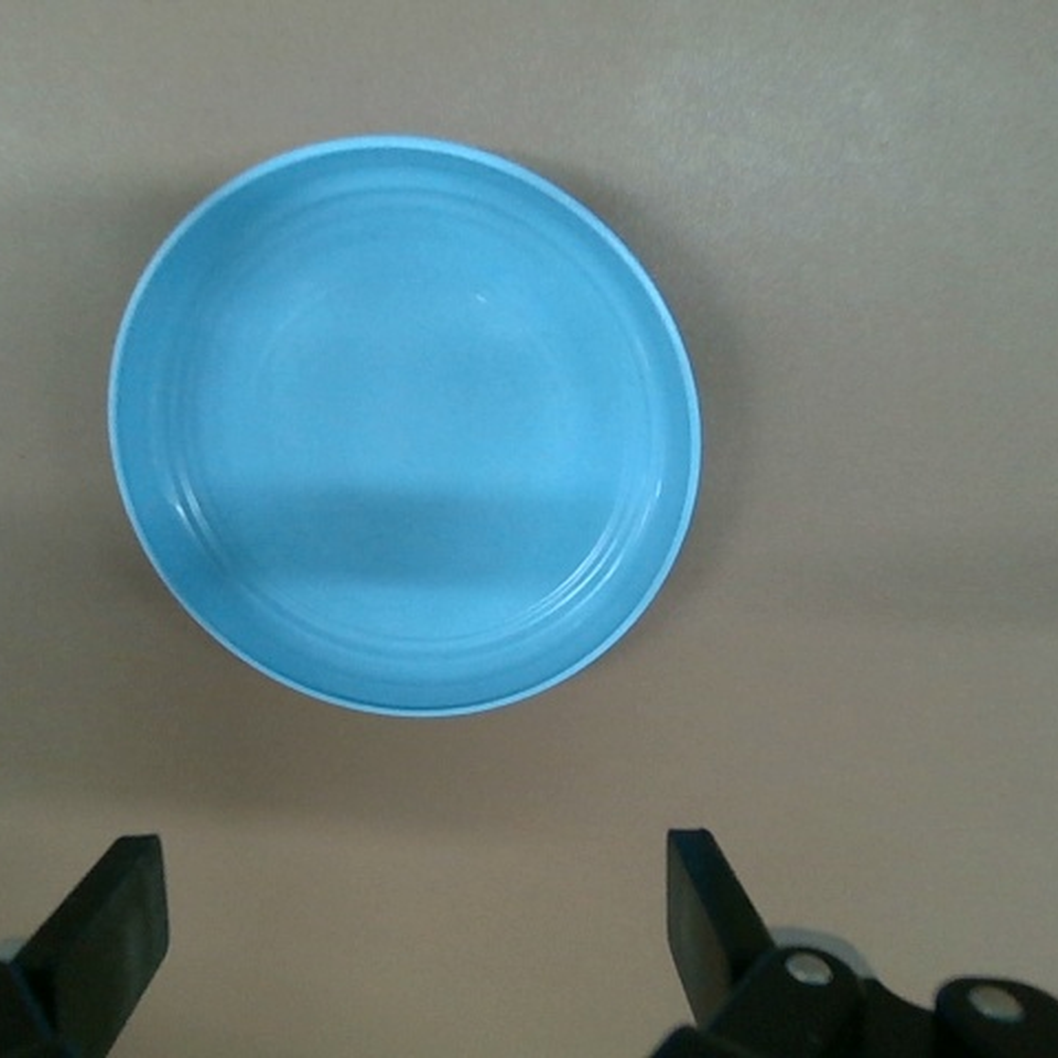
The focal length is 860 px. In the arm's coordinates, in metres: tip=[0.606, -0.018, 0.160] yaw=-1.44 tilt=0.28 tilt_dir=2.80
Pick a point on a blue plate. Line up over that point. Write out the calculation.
Blue plate: pixel (408, 450)
Where the gripper would land: (495, 543)
Offset right in the image: about -0.031 m
Offset up in the image: about 0.034 m
Image right, in the arm's axes = (cos(yaw), sin(yaw)) = (cos(-1.44), sin(-1.44)) = (0.130, -0.991)
Image up, in the arm's axes = (-sin(yaw), cos(yaw)) = (0.991, 0.130)
Move = offset right * image right + offset up * image up = -0.031 * (0.130, -0.991) + 0.034 * (0.991, 0.130) = (0.030, 0.035) m
Goal = tip + move = (0.606, -0.018) + (0.030, 0.035) = (0.636, 0.017) m
Distance to move = sqrt(0.030^2 + 0.035^2) = 0.046 m
Already lined up (within 0.02 m)? 0.046 >= 0.02, so no
